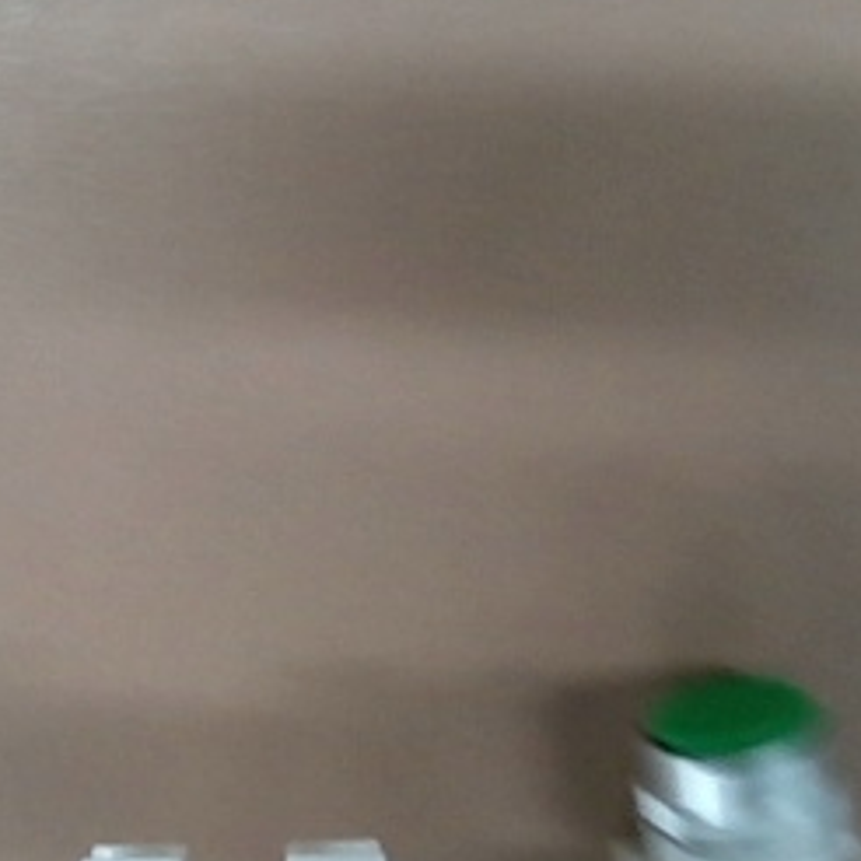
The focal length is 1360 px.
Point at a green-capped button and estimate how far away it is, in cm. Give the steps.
Position in the image: (715, 719)
Endpoints: (645, 715), (824, 715)
Size in the image = 824 - 645 = 179 px
Physical size ≈ 2.6 cm
Distance from the camera = focal length × physical size / size in the image = 1360 × 2.6 / 179 = 19.8 cm
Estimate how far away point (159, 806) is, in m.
0.229
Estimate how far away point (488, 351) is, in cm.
20.4
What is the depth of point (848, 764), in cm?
22.4
